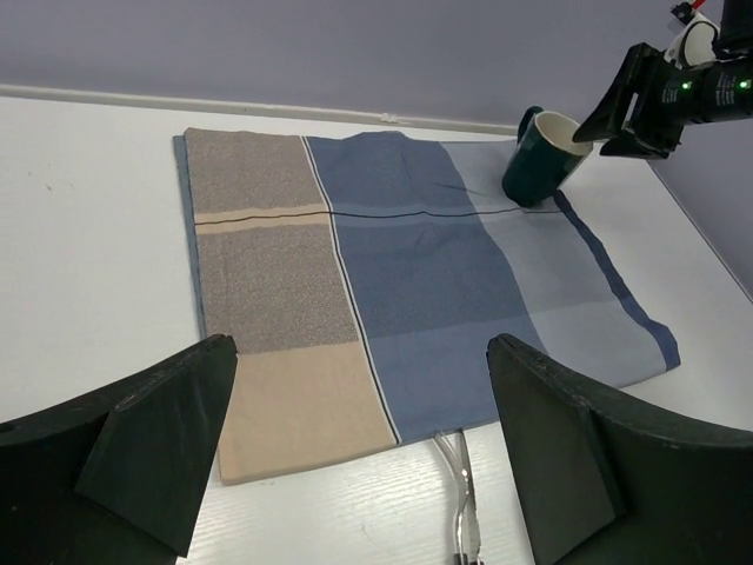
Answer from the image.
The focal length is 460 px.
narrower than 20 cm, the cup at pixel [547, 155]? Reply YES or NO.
YES
